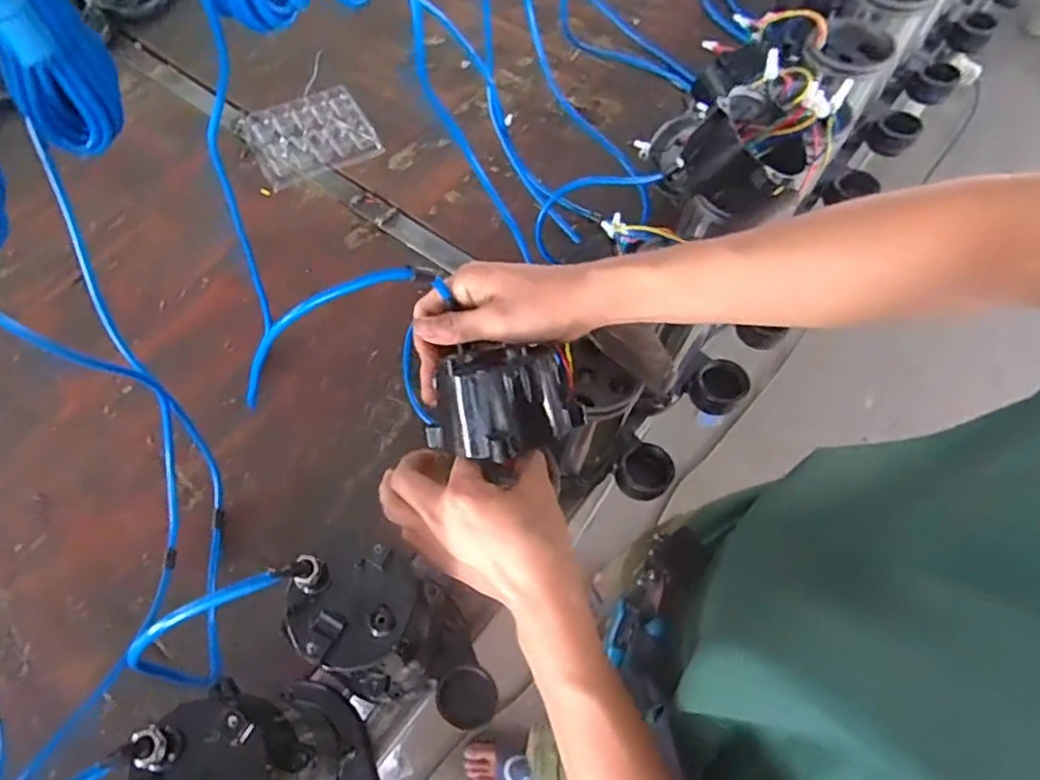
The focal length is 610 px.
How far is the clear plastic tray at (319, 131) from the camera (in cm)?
90.8
